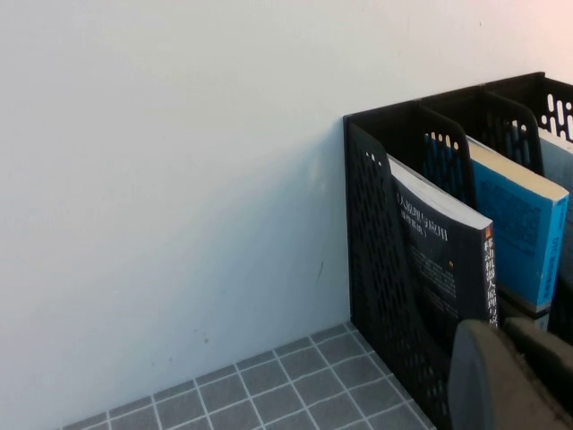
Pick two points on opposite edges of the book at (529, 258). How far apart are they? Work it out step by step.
Physical size ≈ 13.5 cm
Endpoints: (517, 164), (536, 312)
Size in pixels = √((536 - 517)² + (312 - 164)²) = 149 px
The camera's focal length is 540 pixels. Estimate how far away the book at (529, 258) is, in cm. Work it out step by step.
Depth = focal length · physical size / size in pixels = 540 · 13.5 / 149 = 48.9 cm
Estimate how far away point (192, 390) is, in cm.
64.2
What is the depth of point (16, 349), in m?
0.548
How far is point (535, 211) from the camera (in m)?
0.459
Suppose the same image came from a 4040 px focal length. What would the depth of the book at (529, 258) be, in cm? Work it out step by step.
Depth = focal length · physical size / size in pixels = 4040 · 13.5 / 149 = 366.0 cm
